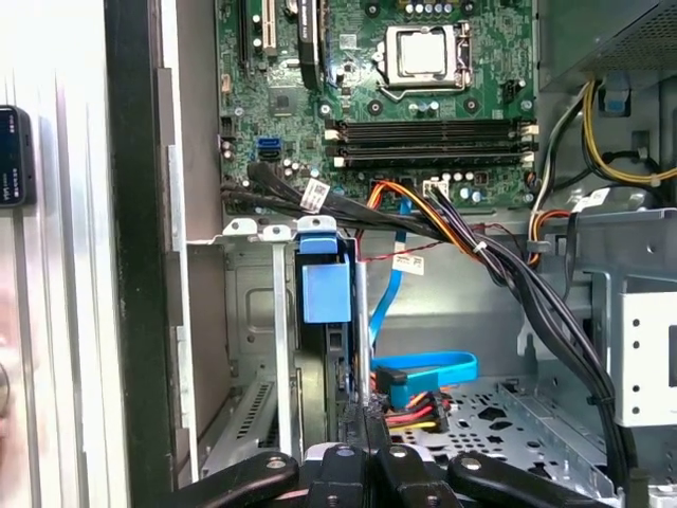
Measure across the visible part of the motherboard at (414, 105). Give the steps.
Real span ≈ 24.2 cm
Edge pixels: (220, 105), (534, 105)
Span in the image = 534 - 220 = 314 px
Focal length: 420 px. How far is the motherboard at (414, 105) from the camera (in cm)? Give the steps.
Depth = focal length · real span / span in the image = 420 · 24.2 / 314 = 32.4 cm
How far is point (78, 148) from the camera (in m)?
0.339
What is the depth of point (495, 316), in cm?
34.9
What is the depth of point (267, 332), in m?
0.341
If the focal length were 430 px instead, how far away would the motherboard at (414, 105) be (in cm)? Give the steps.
Depth = focal length · real span / span in the image = 430 · 24.2 / 314 = 33.1 cm
